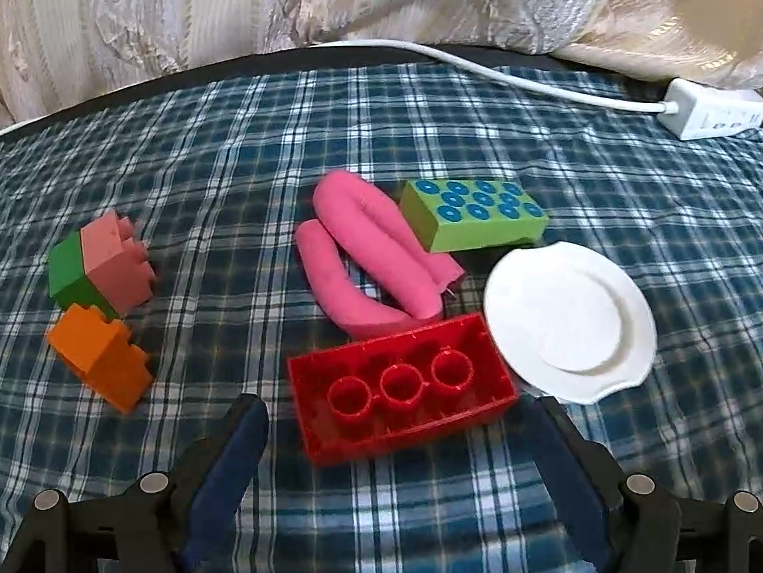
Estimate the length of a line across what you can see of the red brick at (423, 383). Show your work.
Real size ≈ 6.4 cm
Endpoints: (296, 415), (504, 363)
Size in the image = √((504 − 296)² + (415 − 363)²) = 214 px
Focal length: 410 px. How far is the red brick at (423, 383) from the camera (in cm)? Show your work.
Distance from the camera = focal length × real size ÷ size in the image = 410 × 6.4 ÷ 214 = 12.3 cm
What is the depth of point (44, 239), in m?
0.18
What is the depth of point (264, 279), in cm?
16.5
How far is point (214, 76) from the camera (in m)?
0.28
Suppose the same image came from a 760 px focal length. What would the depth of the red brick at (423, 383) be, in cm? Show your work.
Distance from the camera = focal length × real size ÷ size in the image = 760 × 6.4 ÷ 214 = 22.7 cm
